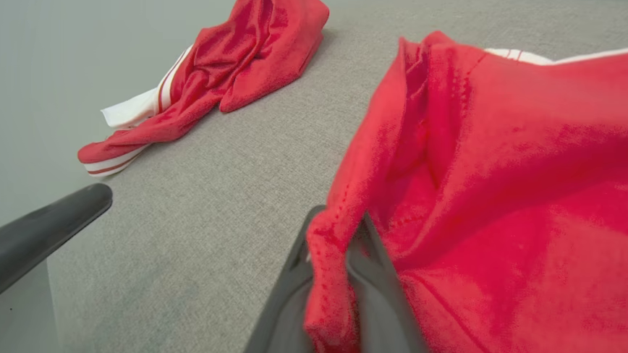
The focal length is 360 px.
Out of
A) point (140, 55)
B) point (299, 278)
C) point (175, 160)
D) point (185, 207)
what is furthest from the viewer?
point (140, 55)

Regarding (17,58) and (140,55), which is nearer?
(17,58)

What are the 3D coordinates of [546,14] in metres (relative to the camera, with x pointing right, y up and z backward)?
(0.189, 0.131, -0.282)

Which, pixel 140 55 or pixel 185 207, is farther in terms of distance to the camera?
pixel 140 55

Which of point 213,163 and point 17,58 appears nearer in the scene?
point 213,163

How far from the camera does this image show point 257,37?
1.132 feet

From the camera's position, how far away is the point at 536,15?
28.5cm

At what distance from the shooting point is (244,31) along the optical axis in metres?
0.353

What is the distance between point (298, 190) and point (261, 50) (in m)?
0.182

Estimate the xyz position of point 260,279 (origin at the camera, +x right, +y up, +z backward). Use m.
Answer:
(-0.029, -0.056, -0.194)

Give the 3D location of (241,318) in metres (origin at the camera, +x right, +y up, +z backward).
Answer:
(-0.038, -0.074, -0.183)

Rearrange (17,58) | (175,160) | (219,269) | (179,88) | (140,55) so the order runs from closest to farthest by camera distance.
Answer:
(219,269) → (175,160) → (179,88) → (17,58) → (140,55)

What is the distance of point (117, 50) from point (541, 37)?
89.0cm

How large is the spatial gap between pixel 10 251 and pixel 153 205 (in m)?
0.162

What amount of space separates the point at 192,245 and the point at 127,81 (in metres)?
0.799

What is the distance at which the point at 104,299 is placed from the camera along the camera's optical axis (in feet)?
0.817

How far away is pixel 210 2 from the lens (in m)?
0.929

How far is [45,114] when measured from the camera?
820mm

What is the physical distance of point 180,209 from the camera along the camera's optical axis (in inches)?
10.73

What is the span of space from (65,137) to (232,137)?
0.760 metres

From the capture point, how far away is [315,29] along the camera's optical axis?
35.1 centimetres

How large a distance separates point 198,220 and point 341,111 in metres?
0.132

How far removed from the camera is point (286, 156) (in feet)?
0.852
